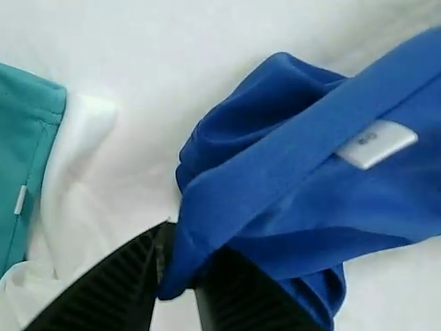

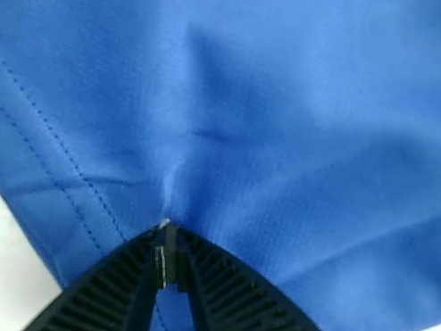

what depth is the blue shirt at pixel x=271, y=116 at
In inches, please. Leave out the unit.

4.9

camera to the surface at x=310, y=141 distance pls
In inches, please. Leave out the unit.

5.1

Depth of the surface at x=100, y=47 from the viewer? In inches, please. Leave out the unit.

4.3

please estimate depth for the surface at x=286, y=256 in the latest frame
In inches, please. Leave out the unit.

5.4

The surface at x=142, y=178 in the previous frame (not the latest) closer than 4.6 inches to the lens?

no

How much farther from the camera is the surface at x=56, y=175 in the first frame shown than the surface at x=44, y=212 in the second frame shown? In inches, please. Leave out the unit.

2.9

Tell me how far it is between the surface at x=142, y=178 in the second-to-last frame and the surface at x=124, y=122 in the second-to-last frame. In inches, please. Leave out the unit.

1.1

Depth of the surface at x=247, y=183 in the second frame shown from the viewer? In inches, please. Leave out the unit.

5.0

